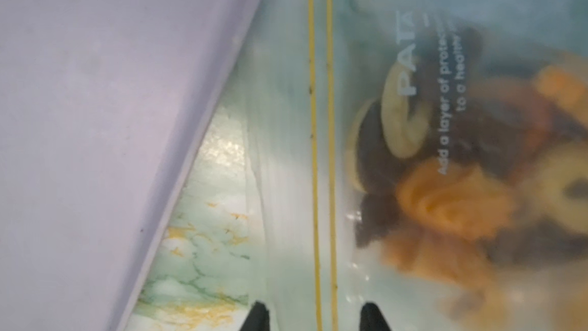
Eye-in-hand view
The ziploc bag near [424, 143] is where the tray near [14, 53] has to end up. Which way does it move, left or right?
right
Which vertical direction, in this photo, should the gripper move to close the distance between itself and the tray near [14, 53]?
up
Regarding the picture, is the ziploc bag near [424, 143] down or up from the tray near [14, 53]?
down
